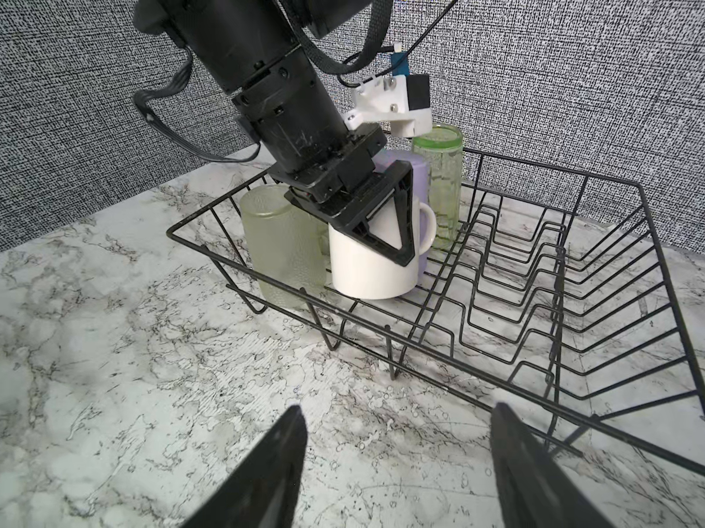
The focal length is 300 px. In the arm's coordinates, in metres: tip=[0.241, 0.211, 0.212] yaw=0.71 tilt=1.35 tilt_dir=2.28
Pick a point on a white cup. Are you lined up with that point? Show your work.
White cup: pixel (369, 276)
Spot straight below the gripper: below the picture
Gap right in the picture ≈ -0.020 m
Gap up in the picture ≈ 0.138 m
Picture right, in the arm's axes = (cos(yaw), sin(yaw)) = (cos(0.71), sin(0.71)) = (0.758, 0.652)
Picture up, in the arm's axes = (-sin(yaw), cos(yaw)) = (-0.652, 0.758)
Move = gap right × picture right + gap up × picture up = -0.020 × (0.758, 0.652) + 0.138 × (-0.652, 0.758) = (-0.105, 0.092) m
Target = tip + move = (0.241, 0.211) + (-0.105, 0.092) = (0.136, 0.303) m
Distance to move = √((-0.105)² + 0.092²) = 0.140 m
Lined up (within 0.02 m)? 0.140 ≥ 0.02, so no
